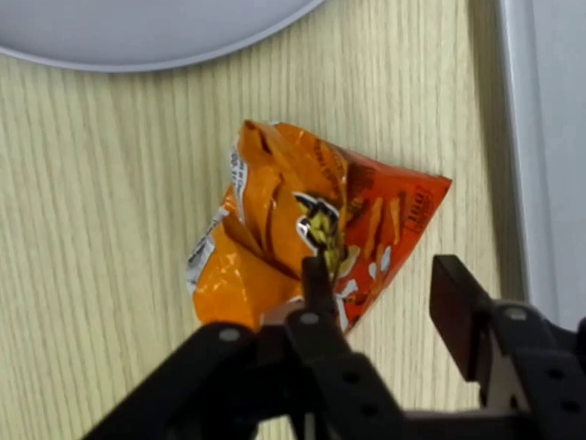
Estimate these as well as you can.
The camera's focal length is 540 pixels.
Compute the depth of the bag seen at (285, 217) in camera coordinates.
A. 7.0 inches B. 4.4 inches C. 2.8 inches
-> A
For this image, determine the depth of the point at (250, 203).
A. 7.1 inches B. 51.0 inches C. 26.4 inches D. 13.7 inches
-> A
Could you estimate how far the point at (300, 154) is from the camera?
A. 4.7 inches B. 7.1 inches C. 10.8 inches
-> B
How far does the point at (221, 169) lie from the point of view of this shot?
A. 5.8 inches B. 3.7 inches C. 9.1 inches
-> C
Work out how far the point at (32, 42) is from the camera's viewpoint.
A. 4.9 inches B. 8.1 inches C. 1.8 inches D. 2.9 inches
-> B
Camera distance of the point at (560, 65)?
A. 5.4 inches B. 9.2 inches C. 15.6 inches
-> B
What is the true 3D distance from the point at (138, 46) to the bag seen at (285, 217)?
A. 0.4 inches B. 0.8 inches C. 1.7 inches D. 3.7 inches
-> D
